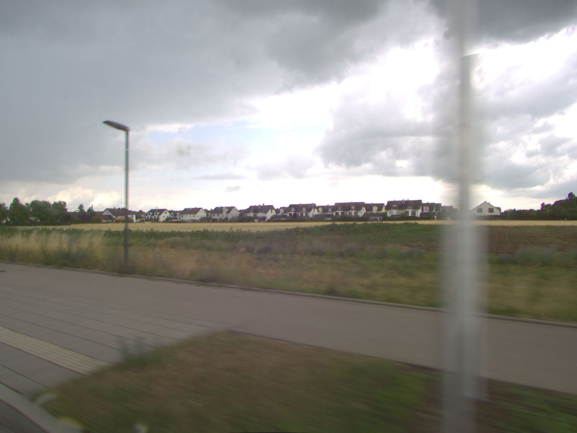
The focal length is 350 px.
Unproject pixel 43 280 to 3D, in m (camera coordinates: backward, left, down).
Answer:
(-8.73, 6.27, 1.59)

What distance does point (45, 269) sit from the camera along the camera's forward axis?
11.1 metres

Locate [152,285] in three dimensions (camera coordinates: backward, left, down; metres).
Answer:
(-8.21, 3.25, 1.58)

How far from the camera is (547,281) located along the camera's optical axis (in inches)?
399

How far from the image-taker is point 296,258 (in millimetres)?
16818

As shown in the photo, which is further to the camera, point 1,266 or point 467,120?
point 1,266

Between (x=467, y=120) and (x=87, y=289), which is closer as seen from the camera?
(x=467, y=120)

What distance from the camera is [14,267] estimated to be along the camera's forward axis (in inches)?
452

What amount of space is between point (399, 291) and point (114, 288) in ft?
21.2

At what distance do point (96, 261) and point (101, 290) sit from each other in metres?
4.35

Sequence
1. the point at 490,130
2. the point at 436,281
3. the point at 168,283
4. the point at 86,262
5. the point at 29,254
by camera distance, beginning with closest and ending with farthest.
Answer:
1. the point at 490,130
2. the point at 168,283
3. the point at 436,281
4. the point at 86,262
5. the point at 29,254

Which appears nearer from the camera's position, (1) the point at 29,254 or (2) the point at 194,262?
(2) the point at 194,262

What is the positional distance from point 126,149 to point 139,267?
3.32m

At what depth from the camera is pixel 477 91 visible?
189cm

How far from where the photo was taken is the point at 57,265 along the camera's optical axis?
11683 millimetres

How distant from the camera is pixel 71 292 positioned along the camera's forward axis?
23.5 ft

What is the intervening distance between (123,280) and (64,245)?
18.5 ft

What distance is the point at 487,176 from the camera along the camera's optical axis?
1892 mm

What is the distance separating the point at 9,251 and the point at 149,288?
1054cm

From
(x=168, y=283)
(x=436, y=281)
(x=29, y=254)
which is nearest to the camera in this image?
(x=168, y=283)

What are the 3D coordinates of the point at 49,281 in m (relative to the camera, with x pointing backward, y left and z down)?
(-8.59, 6.03, 1.58)

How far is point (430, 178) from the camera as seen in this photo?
6.65ft

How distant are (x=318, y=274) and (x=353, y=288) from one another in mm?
2085
